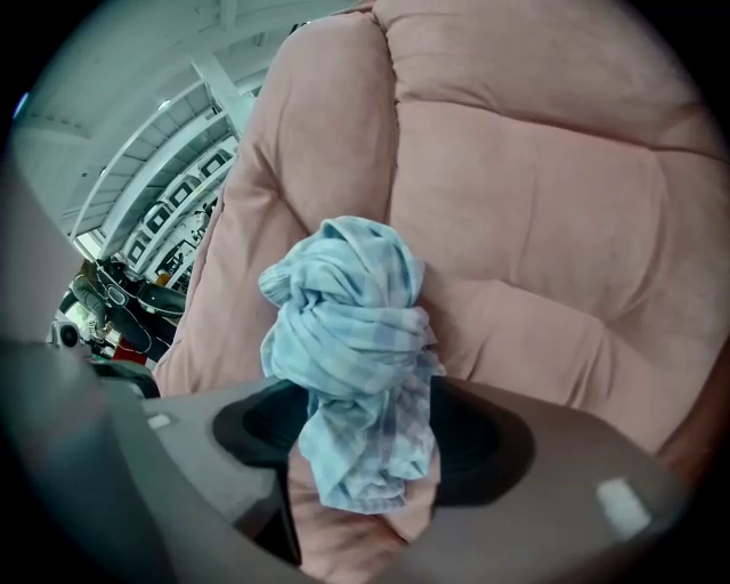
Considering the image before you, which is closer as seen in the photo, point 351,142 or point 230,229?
point 351,142

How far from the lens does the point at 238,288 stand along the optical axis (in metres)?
0.14

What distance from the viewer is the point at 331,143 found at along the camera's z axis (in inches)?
4.58

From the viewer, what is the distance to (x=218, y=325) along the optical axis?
134 mm

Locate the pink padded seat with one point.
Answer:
(546, 228)

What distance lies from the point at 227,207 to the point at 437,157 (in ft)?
0.69

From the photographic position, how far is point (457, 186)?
10.8 centimetres

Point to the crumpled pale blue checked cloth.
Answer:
[355, 331]

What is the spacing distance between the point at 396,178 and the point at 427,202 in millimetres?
39

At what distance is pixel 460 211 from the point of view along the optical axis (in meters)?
0.12

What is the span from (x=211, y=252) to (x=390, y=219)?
0.19m

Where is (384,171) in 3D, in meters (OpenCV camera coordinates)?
(0.018, -0.109, 0.136)

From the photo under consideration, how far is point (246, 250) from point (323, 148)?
112 mm

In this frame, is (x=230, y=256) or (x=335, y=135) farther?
(x=230, y=256)

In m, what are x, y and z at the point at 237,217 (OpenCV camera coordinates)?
(-0.127, -0.076, 0.141)

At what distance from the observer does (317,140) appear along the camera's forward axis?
4.53 inches

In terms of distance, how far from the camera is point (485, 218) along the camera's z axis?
10.7cm

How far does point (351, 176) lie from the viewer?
0.438 ft
